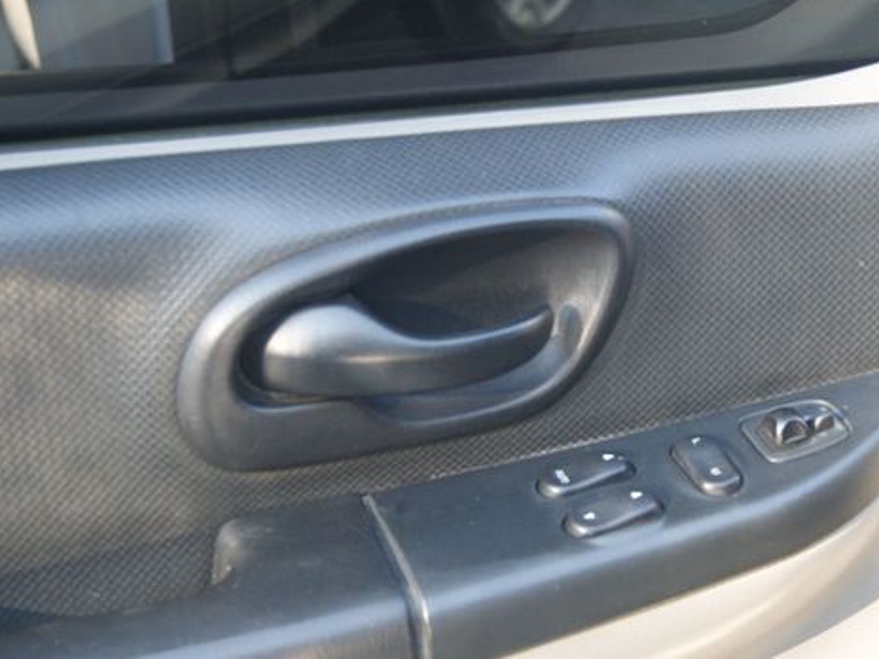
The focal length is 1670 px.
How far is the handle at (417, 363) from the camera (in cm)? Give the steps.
Edge pixels: (259, 352), (541, 350)
Actual size ~ 11.5 cm
Size in the image = sqrt((541 - 259)**2 + (352 - 350)**2) = 282 px
Depth = focal length * actual size / size in the image = 1670 * 11.5 / 282 = 68.1 cm
